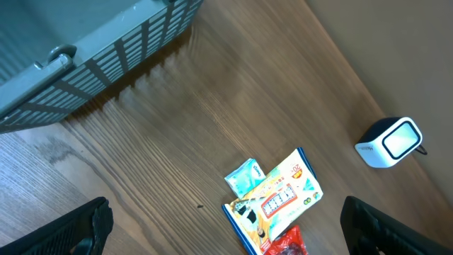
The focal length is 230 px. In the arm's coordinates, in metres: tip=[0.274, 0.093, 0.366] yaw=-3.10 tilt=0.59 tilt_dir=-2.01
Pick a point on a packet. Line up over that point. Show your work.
Packet: pixel (262, 213)
Going straight down, the gripper lands at: (169, 154)
Error right in the picture: about 0.191 m
Error up in the picture: about -0.124 m
Picture right, in the arm's axes = (cos(yaw), sin(yaw)) = (cos(-3.10), sin(-3.10)) = (-0.999, -0.042)
Picture up, in the arm's axes = (-sin(yaw), cos(yaw)) = (0.042, -0.999)
Move = error right * picture right + error up * picture up = 0.191 * (-0.999, -0.042) + (-0.124) * (0.042, -0.999) = (-0.196, 0.116) m
Target = tip + move = (0.274, 0.093) + (-0.196, 0.116) = (0.078, 0.209) m
Distance to move = sqrt((-0.196)^2 + 0.116^2) = 0.228 m
Lined up to begin with (within 0.02 m)? 0.228 >= 0.02, so no
